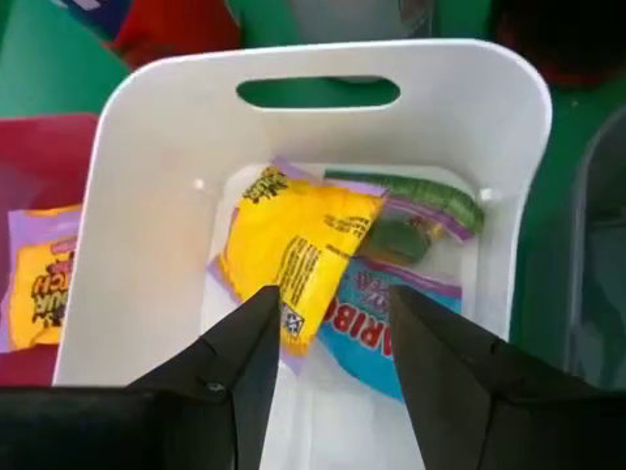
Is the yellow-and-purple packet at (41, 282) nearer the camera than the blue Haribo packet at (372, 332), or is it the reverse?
blue Haribo packet
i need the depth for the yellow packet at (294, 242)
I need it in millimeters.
154
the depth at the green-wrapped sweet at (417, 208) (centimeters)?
16
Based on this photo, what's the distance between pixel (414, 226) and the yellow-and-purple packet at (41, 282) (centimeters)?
19
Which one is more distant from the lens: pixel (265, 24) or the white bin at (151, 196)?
pixel (265, 24)
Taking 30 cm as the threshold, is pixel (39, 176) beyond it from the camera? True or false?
False
